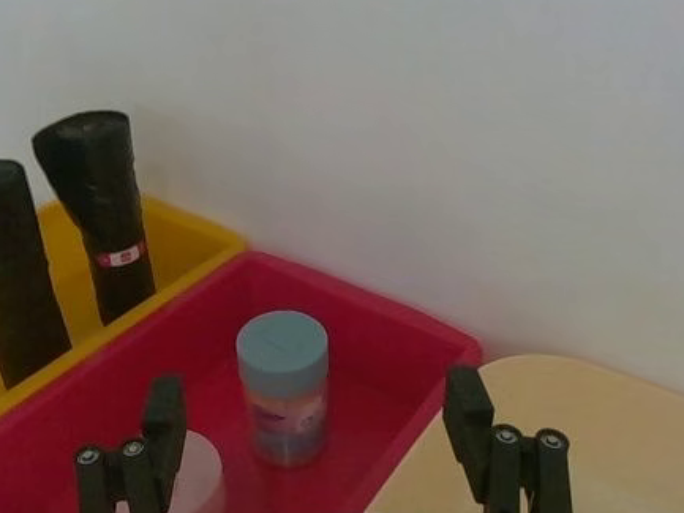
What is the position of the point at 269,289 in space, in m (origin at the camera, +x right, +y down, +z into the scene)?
(-0.050, 0.022, 0.419)

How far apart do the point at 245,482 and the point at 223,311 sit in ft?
0.372

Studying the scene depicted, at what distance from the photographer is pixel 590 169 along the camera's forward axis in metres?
0.295

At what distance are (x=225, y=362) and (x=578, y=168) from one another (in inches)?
10.09

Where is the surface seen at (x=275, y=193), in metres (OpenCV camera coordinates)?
(-0.045, -0.042, 0.413)

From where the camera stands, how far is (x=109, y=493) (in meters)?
0.137

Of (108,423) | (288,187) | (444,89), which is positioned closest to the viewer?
(444,89)

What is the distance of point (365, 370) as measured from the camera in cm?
40.1

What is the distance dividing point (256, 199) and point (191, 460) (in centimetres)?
20.6

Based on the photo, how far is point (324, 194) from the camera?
39.0cm

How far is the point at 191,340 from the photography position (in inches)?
15.42

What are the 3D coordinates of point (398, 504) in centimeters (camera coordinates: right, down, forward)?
(2.4, 10.7, 27.1)

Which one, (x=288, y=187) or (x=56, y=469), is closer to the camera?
(x=56, y=469)

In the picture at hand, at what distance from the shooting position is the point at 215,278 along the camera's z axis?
1.312 feet

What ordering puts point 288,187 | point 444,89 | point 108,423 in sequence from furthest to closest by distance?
point 288,187 → point 108,423 → point 444,89

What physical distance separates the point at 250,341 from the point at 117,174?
0.459ft

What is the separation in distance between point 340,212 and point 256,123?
0.078 meters

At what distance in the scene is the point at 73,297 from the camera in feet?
1.570

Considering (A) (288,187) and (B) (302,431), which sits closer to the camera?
(B) (302,431)

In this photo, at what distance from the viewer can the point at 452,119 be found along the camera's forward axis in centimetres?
32.1

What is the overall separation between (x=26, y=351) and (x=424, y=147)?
0.261 metres

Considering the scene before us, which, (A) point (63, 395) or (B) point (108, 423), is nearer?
(A) point (63, 395)

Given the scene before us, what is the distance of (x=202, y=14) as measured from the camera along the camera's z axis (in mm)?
375
